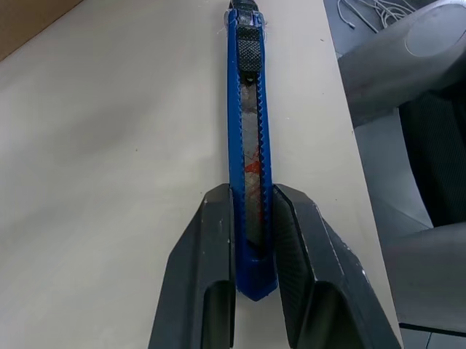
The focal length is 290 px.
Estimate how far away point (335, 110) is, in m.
0.121
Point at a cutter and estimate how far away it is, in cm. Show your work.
Pixel: (247, 145)
Edge pixels: (228, 151), (269, 149)
Apparent size = √((269 − 228)² + (151 − 149)²) = 41 px
True size ≈ 1.5 cm
Depth = focal length × true size ÷ apparent size = 290 × 1.5 ÷ 41 = 10.6 cm
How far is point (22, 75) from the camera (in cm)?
11.6
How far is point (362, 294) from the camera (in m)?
0.058
